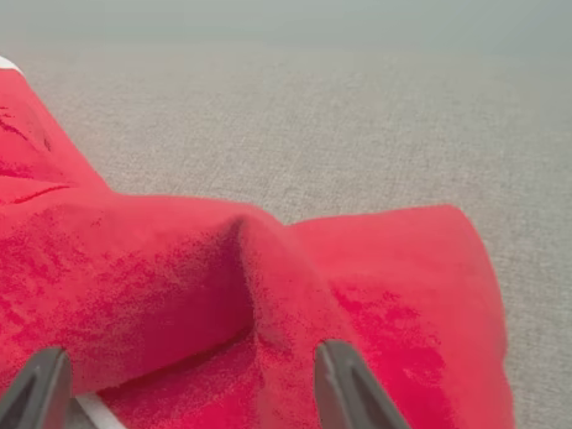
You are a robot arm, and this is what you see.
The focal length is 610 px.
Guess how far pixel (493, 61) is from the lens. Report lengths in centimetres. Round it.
~35 cm
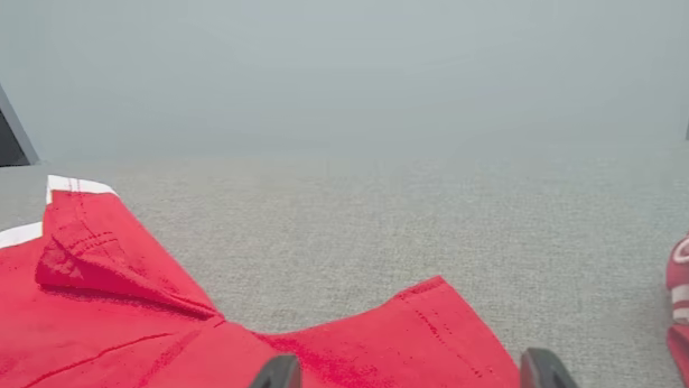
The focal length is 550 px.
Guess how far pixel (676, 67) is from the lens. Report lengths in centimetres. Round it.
~64 cm
